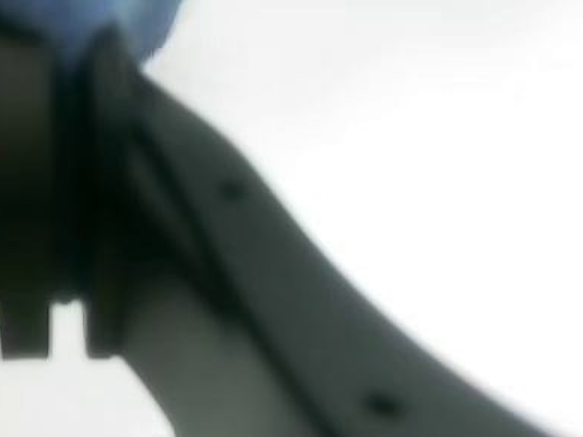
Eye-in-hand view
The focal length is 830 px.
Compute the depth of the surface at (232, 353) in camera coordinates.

Around 7.2 centimeters

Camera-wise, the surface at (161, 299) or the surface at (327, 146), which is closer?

The surface at (161, 299)

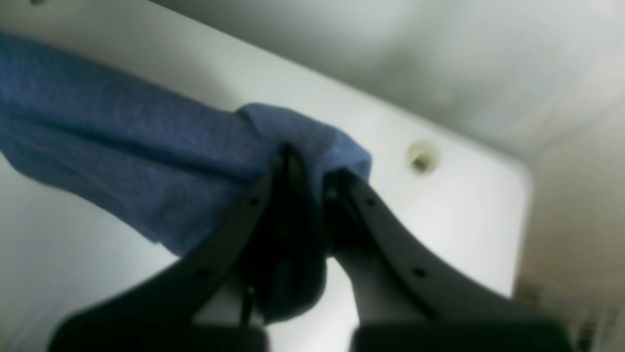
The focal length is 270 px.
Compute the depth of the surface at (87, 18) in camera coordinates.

Around 48.6 centimeters

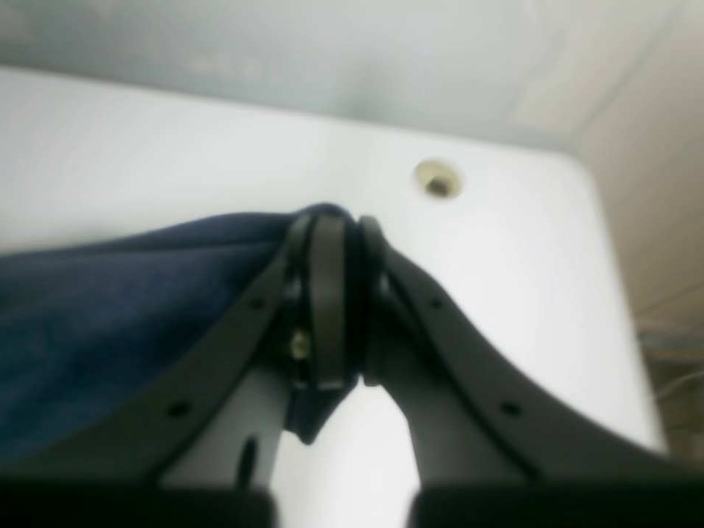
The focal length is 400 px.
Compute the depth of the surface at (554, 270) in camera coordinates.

Around 47.5 centimeters

